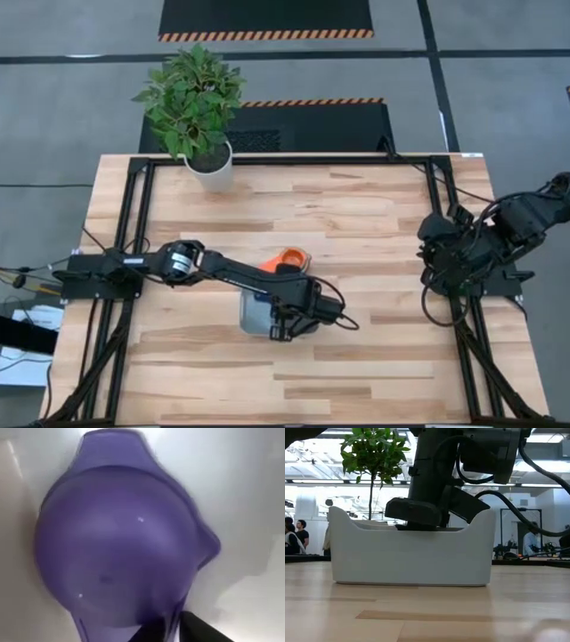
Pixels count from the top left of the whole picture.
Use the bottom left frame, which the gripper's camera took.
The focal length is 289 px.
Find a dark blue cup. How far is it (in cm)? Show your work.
Position in the image: (115, 546)
Opposite edges: (43, 579), (191, 499)
Apparent size = √((191 − 43)² + (579 − 499)²) = 168 px
Real size ≈ 5.3 cm
Distance from the camera = focal length × real size / apparent size = 289 × 5.3 / 168 = 9.1 cm
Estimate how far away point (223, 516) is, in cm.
8.7
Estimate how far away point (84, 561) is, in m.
0.087
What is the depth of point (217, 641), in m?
0.078
